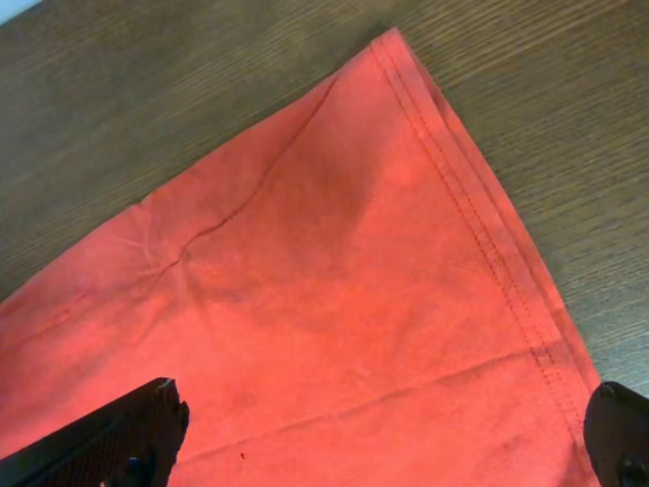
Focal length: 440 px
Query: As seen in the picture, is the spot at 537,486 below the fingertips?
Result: yes
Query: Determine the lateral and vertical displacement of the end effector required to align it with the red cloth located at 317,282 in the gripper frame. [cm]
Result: left 3.4 cm and down 3.7 cm
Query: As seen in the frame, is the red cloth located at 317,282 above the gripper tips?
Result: yes
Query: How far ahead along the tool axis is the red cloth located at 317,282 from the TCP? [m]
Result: 0.118 m
